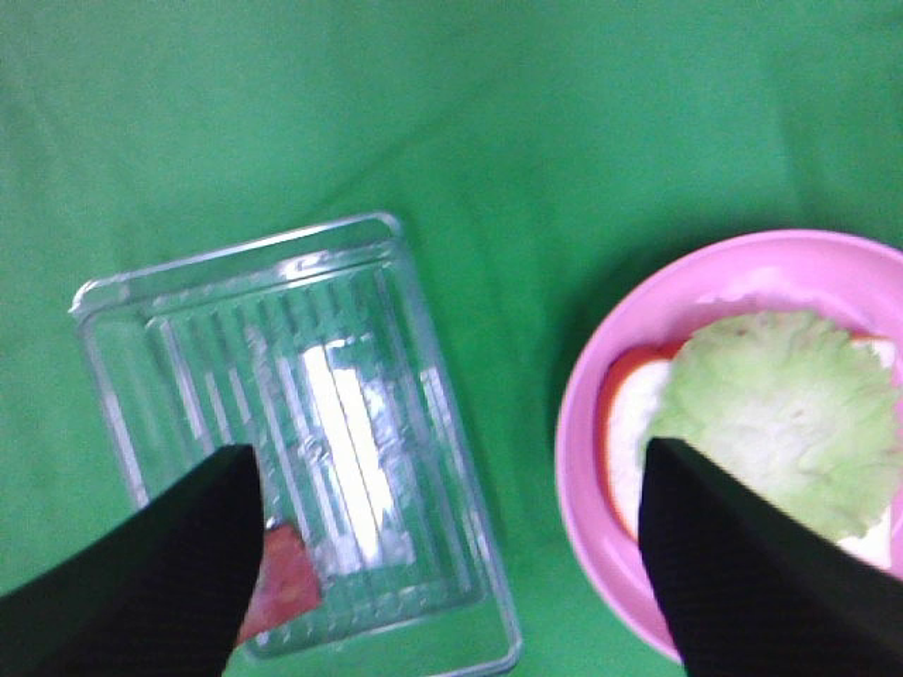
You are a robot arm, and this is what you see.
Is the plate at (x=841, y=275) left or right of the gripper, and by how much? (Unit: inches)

7.1 in right

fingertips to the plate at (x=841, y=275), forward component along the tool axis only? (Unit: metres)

approx. 0.197 m

